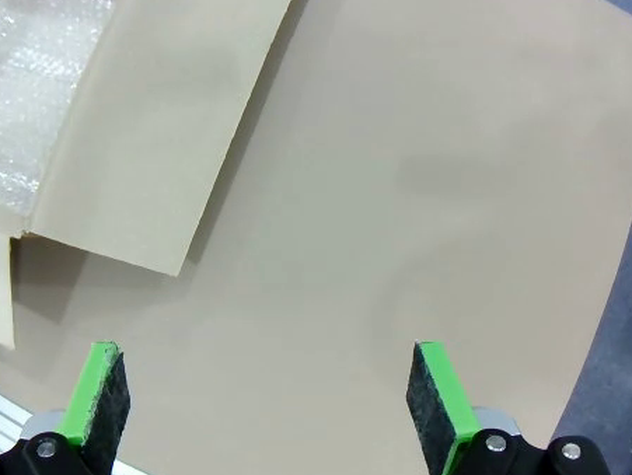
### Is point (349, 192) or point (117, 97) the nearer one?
Point (117, 97).

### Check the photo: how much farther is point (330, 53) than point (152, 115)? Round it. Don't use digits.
Seven centimetres.

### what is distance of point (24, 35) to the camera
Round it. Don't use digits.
Forty-three centimetres.

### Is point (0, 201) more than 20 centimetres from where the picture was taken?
Yep.

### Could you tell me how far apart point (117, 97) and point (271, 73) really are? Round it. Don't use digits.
Fourteen centimetres.

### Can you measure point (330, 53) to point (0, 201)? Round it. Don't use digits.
Thirty-three centimetres.

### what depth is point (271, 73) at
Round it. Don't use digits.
Forty-three centimetres.

